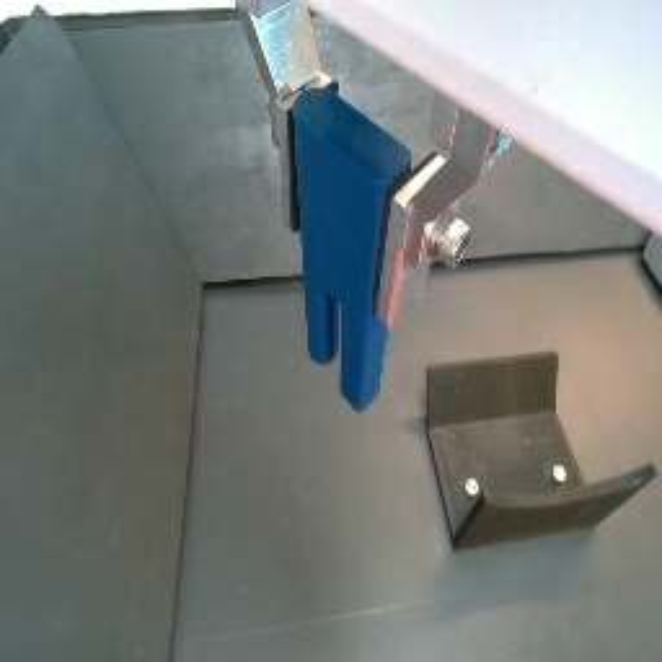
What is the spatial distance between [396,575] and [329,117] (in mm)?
263

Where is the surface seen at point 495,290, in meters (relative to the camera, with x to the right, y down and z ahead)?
(0.187, -0.035, 0.439)

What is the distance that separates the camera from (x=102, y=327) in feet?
1.026

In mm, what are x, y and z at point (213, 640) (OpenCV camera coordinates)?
(-77, 160, 279)

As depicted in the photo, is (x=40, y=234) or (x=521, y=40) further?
(x=40, y=234)

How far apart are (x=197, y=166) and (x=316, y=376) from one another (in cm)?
20.2

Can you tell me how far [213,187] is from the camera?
1.366 feet

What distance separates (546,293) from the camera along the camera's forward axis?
43.8 cm

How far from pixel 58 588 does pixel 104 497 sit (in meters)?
0.047

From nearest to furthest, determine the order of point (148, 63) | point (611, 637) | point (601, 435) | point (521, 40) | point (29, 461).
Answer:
point (521, 40), point (29, 461), point (611, 637), point (601, 435), point (148, 63)

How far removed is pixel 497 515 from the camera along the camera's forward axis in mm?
271

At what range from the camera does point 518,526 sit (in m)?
0.292

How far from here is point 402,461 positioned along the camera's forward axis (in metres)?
0.345

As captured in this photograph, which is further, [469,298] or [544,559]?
[469,298]

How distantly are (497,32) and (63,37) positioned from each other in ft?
1.509

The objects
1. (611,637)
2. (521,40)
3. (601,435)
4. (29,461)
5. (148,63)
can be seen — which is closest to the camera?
(521,40)

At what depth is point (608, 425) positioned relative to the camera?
363 millimetres

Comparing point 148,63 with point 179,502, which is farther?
point 148,63

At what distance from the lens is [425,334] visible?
40.9cm

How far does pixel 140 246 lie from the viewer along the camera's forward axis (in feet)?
1.222

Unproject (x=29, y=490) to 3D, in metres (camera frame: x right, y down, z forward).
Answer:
(-0.174, 0.070, 0.238)

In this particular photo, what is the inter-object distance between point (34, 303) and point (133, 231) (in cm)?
11.1

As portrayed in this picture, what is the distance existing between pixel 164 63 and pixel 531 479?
0.447 m
